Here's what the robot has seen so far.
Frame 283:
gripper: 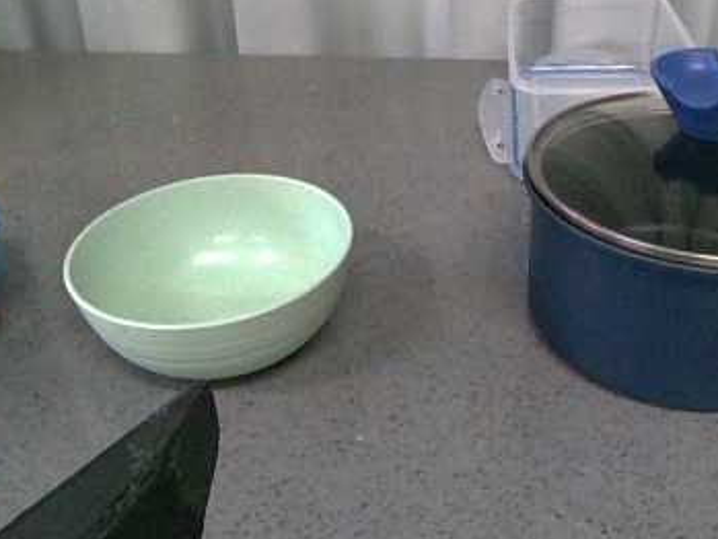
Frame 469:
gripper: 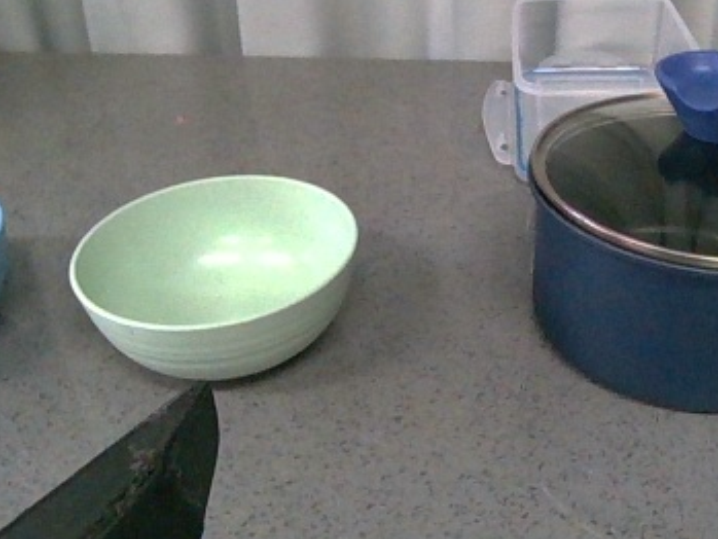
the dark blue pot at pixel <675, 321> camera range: 0.332 meters
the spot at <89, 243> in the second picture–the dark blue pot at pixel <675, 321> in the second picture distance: 0.280 meters
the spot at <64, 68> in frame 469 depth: 0.792 meters
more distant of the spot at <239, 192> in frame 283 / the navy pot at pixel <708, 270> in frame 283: The spot at <239, 192> in frame 283
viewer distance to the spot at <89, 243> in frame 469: 0.421 meters
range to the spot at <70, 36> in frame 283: 0.837 meters
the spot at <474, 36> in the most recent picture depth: 0.746 meters
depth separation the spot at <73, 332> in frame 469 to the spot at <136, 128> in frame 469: 0.216 meters
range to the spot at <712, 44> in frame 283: 0.729 meters
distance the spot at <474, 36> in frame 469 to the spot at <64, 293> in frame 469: 0.440 meters
